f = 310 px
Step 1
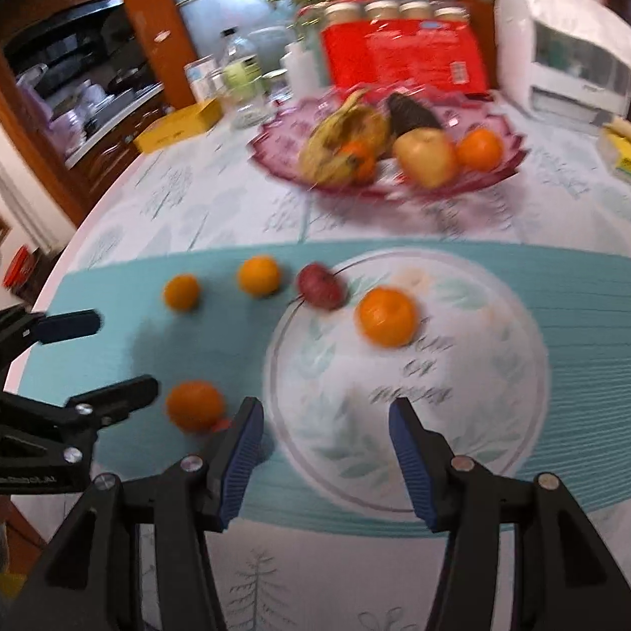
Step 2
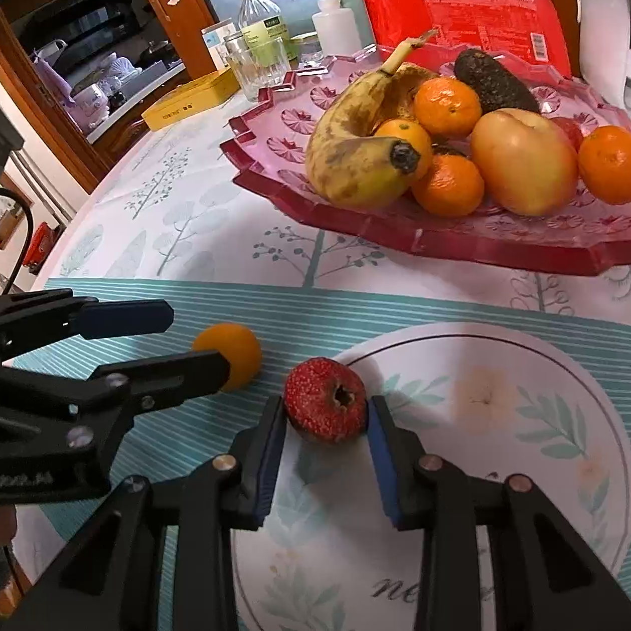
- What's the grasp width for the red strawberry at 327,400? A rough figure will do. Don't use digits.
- Thirty-two millimetres
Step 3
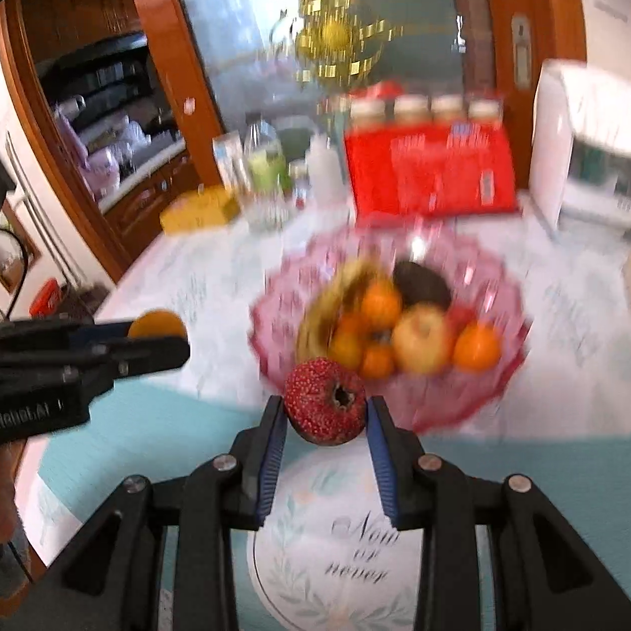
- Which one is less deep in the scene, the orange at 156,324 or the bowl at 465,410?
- The orange
